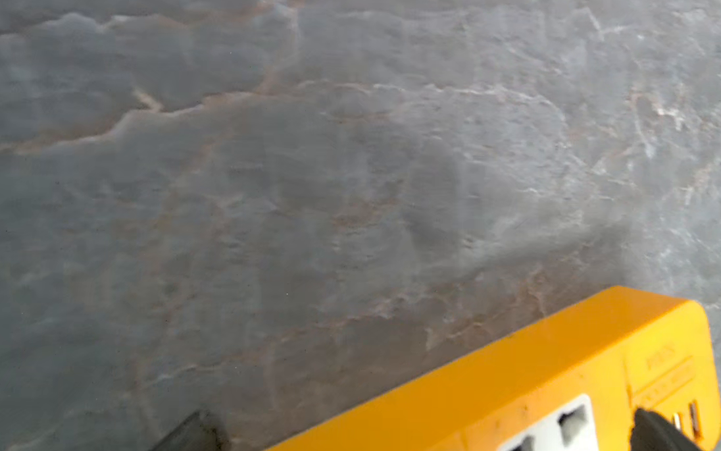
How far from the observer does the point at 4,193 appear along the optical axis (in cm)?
10.0

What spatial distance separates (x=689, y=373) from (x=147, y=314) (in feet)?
0.522

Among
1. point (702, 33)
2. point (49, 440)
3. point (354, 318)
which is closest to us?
point (49, 440)

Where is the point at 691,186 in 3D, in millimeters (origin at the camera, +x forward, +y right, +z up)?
(182, 152, 16)

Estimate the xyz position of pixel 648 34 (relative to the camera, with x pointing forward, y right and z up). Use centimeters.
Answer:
(17.0, 12.7, 7.8)

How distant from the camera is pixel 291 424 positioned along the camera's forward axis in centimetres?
12.2

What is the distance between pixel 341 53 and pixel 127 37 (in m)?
0.050

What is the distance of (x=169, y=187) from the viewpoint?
110 mm

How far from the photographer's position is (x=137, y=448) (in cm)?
11.1

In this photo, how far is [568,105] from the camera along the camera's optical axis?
0.504ft

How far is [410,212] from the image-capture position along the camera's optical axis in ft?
0.434

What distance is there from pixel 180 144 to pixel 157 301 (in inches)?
1.33

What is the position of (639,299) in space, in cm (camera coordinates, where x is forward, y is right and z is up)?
(14.5, 9.8, -2.5)

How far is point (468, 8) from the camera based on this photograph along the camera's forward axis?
0.449 ft

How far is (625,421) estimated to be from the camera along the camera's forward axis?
0.123 m

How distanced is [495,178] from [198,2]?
0.319ft

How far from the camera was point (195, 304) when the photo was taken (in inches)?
4.46

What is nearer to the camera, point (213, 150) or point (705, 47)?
point (213, 150)

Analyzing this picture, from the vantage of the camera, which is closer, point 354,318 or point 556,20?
point 354,318

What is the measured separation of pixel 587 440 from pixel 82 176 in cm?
13.8

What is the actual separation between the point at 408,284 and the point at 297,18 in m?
0.077

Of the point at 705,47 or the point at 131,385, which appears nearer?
the point at 131,385

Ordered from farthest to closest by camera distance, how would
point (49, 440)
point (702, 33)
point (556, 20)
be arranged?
1. point (702, 33)
2. point (556, 20)
3. point (49, 440)
